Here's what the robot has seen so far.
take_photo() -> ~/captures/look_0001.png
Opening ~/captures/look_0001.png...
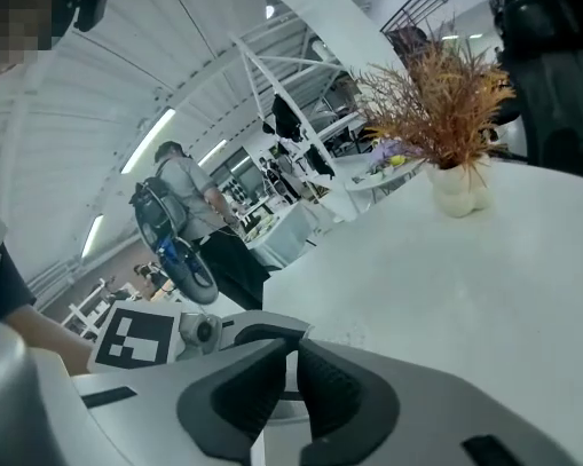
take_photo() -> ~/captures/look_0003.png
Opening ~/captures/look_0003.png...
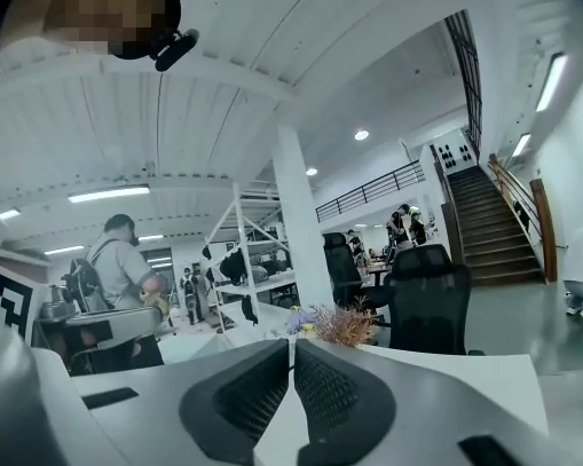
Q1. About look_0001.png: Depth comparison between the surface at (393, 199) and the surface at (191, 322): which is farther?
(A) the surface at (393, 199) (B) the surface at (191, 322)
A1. A

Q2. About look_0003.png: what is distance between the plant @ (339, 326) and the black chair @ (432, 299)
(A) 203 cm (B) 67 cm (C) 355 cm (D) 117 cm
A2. B

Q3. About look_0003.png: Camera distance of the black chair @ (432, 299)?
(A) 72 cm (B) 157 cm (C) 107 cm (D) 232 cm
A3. A

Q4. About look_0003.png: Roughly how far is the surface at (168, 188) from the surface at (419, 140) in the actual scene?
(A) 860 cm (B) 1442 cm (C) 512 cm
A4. A

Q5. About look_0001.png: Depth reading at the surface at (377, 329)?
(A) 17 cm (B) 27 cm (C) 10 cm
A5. A

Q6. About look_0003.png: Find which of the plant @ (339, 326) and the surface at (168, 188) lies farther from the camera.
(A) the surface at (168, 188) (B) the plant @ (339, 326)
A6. A

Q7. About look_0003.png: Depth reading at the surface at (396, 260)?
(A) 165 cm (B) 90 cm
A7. B

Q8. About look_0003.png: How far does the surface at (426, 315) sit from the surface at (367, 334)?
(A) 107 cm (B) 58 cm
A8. B

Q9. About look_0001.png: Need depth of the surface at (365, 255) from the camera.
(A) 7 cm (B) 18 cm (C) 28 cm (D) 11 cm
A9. C

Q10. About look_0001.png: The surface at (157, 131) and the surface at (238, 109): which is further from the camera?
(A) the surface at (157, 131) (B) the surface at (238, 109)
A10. B

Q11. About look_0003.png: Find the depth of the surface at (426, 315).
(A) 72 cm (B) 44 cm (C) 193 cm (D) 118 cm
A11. A

